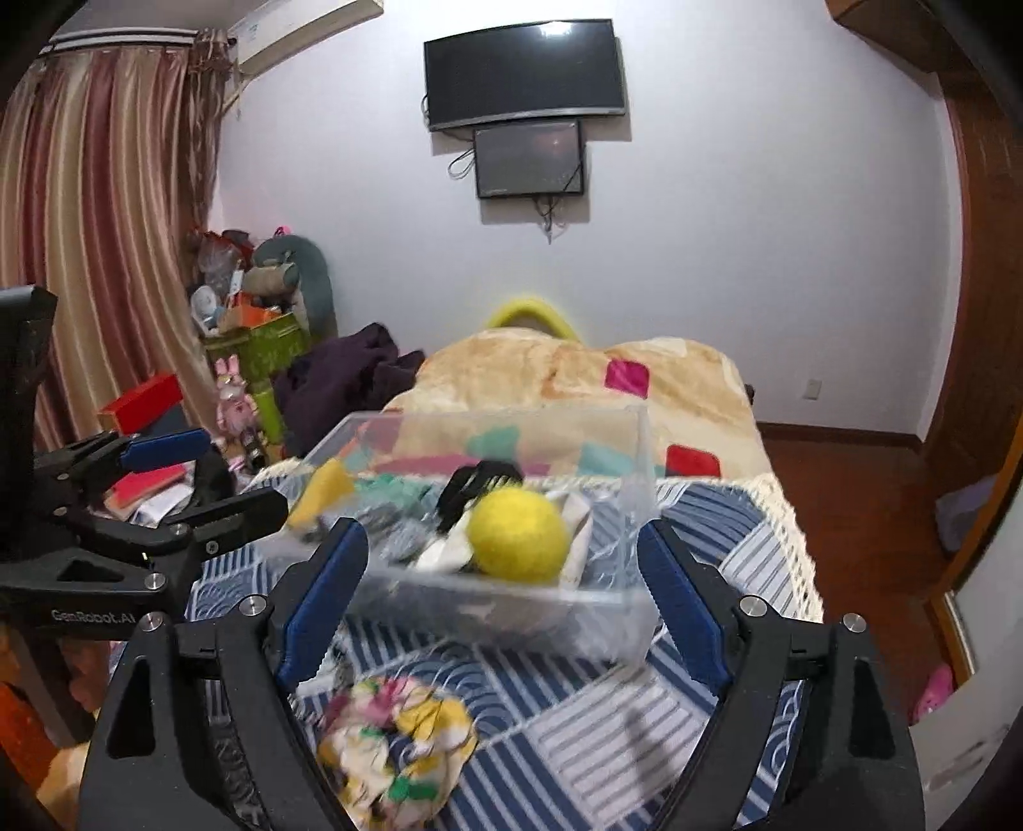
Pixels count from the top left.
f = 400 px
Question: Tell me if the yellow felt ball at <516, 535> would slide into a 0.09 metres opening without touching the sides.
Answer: yes

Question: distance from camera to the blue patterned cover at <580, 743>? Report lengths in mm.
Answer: approx. 146 millimetres

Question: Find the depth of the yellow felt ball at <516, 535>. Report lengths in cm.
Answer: approx. 15.7 centimetres

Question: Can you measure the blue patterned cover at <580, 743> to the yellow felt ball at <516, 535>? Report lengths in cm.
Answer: approx. 11.8 centimetres

